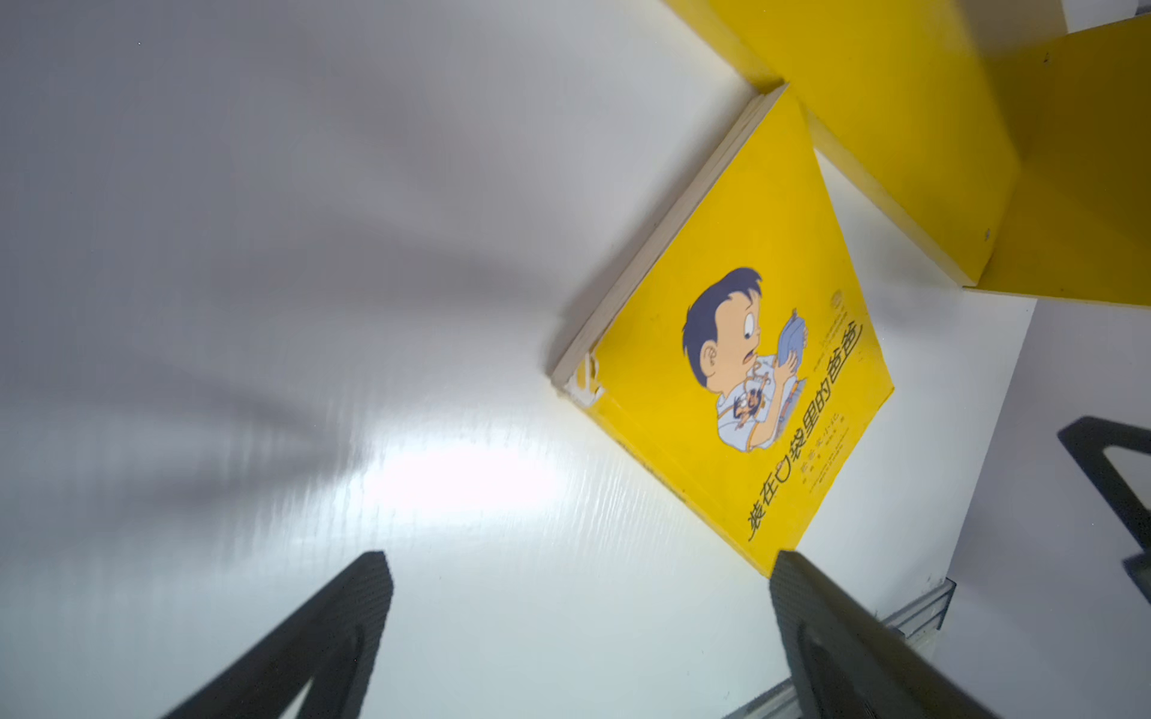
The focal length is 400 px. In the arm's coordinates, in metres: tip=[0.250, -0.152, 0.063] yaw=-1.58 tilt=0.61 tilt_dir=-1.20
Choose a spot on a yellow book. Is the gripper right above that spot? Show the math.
Yellow book: at (721, 363)
Spot straight below the gripper: (494, 467)
Error right in the picture ≈ 0.097 m
Error up in the picture ≈ 0.024 m
Picture right, in the arm's axes = (cos(yaw), sin(yaw)) = (cos(-1.58), sin(-1.58)) = (-0.009, -1.000)
Picture up, in the arm's axes = (-sin(yaw), cos(yaw)) = (1.000, -0.009)
Move = error right × picture right + error up × picture up = 0.097 × (-0.009, -1.000) + 0.024 × (1.000, -0.009) = (0.023, -0.097) m
Target = tip + move = (0.250, -0.152) + (0.023, -0.097) = (0.273, -0.249) m
Length of the move = √(0.023² + (-0.097)²) = 0.100 m
Lined up (within 0.02 m)? 0.100 ≥ 0.02, so no
